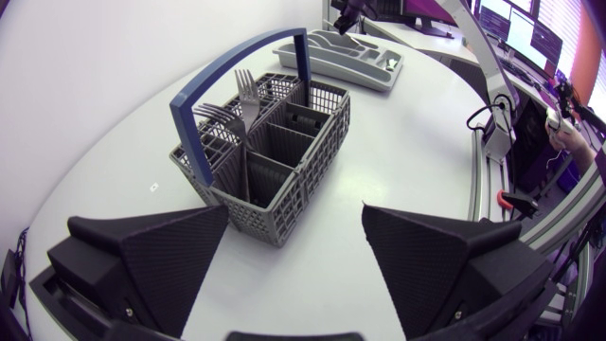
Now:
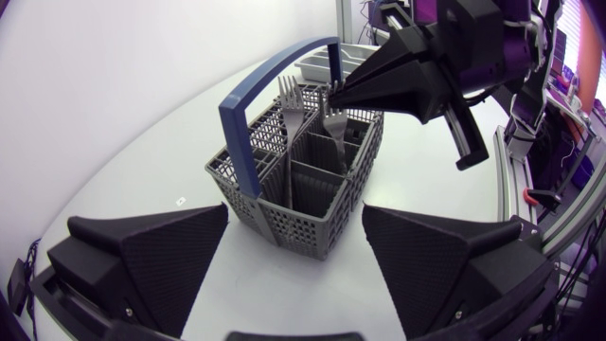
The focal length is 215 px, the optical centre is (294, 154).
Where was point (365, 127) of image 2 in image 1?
[326, 118]
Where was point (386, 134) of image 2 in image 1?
[353, 125]
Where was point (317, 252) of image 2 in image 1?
[271, 239]
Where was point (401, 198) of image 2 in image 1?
[365, 190]
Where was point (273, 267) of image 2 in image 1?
[233, 252]
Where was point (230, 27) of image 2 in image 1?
[212, 14]
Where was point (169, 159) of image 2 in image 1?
[146, 145]
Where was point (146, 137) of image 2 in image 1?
[126, 123]
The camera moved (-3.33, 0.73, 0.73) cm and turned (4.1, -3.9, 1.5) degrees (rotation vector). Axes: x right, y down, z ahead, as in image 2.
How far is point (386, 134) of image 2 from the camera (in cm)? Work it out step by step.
Match in image 1: (353, 125)
Lens distortion: too large to triangulate
Estimated depth: about 41.4 cm
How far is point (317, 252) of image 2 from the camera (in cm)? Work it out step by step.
Match in image 1: (271, 239)
Lens distortion: too large to triangulate
Estimated depth: about 22.5 cm
